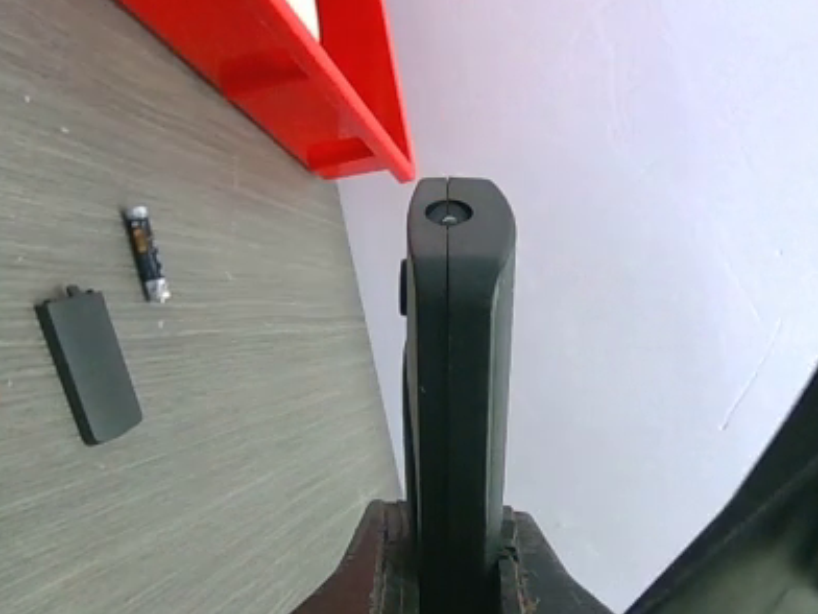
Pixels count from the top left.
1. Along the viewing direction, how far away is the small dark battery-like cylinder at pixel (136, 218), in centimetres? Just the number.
36.5
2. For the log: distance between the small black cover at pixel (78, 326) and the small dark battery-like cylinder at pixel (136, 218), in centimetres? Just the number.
7.8
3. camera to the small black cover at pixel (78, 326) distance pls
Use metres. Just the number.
0.310
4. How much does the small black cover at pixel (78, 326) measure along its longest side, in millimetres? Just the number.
59
